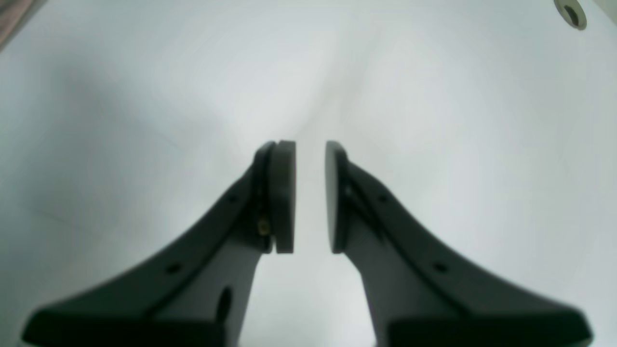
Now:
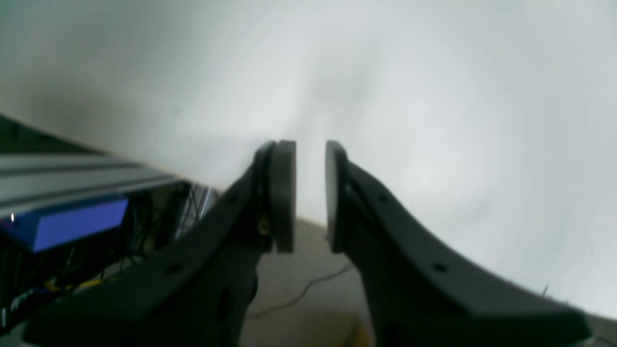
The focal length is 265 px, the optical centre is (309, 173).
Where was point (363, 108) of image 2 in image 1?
out of view
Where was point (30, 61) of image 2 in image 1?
out of view
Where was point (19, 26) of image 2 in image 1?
out of view
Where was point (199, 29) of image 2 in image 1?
out of view
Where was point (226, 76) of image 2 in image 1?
out of view
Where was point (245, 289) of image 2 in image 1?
on the gripper
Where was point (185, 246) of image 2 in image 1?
on the gripper
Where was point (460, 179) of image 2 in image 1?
out of view
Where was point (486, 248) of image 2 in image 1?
out of view
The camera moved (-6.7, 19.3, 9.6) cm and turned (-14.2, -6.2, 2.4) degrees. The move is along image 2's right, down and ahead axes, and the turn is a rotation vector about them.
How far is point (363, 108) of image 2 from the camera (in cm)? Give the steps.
In image 1: out of view, so can't triangulate
Depth ≈ 17.0 cm
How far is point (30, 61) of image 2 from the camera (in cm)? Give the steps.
In image 1: out of view, so can't triangulate
Depth ≈ 15.0 cm
